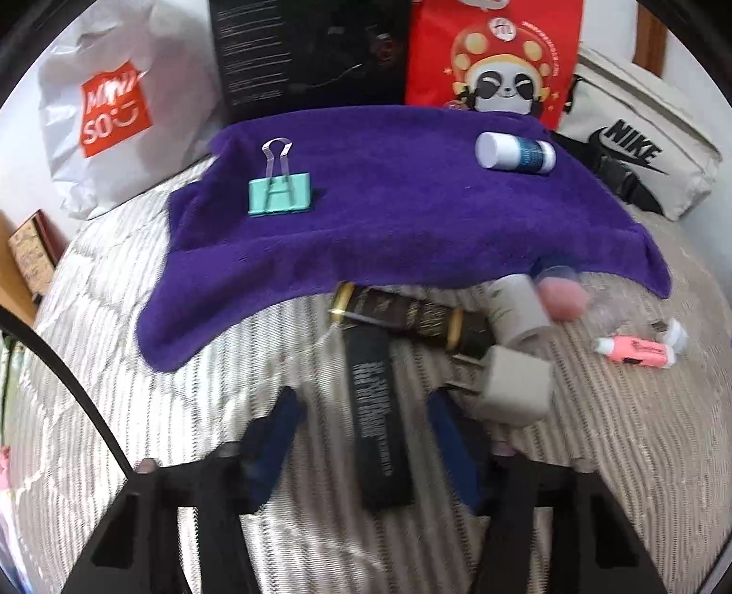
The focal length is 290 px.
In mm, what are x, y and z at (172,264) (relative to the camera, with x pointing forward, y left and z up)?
(121, 96, 18)

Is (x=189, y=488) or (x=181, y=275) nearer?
(x=189, y=488)

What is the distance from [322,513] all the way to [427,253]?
0.12 m

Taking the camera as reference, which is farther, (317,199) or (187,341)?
(317,199)

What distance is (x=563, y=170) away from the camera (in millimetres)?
227

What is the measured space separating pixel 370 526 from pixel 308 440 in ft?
0.15

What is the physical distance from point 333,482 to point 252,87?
0.35m

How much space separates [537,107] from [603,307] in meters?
0.30

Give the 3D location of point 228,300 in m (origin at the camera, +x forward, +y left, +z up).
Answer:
(0.133, 0.068, -0.001)

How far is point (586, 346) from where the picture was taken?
134mm

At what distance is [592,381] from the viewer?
0.396ft

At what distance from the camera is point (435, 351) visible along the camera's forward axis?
0.14 meters

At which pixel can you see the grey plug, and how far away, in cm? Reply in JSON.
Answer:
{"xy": [517, 383], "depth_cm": 9.8}

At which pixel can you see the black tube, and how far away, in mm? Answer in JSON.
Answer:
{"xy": [377, 416], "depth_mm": 108}

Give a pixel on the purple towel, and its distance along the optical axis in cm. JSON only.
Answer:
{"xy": [417, 212], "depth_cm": 19.0}

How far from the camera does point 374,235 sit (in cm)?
13.0

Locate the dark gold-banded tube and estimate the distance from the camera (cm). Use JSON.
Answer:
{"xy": [412, 319], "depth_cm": 13.4}

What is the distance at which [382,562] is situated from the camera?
7.7 cm

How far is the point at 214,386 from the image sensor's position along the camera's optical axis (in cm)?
12.2

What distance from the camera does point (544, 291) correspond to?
0.14 meters

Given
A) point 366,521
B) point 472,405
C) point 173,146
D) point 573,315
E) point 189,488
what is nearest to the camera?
point 189,488
